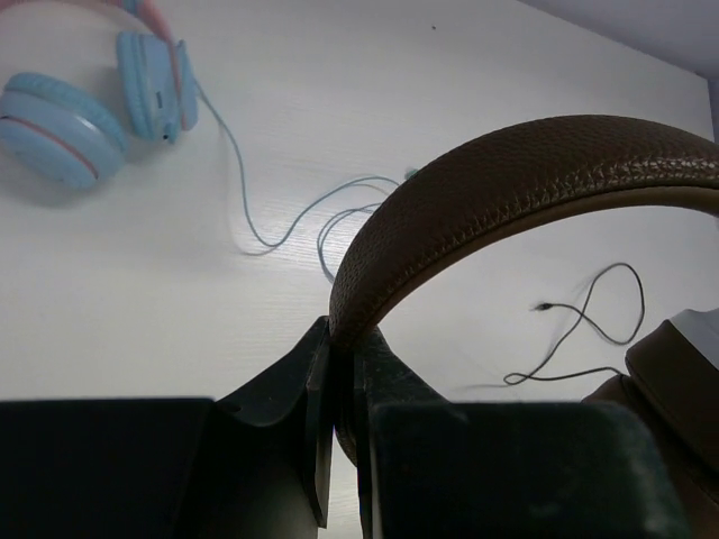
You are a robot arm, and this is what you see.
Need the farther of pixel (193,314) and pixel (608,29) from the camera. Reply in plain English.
Ranking pixel (193,314) and pixel (608,29) by depth, the farther comes out as pixel (608,29).
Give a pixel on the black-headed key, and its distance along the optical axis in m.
I'd need a view that shows the black-headed key, and this one doesn't.
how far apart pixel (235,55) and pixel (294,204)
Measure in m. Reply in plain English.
Measured in 3D, the distance from pixel (235,55) to pixel (294,204) is 0.16 metres.
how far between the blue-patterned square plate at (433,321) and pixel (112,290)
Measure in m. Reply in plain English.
I don't see a blue-patterned square plate.
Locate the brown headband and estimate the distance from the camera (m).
(507,185), 0.09 metres
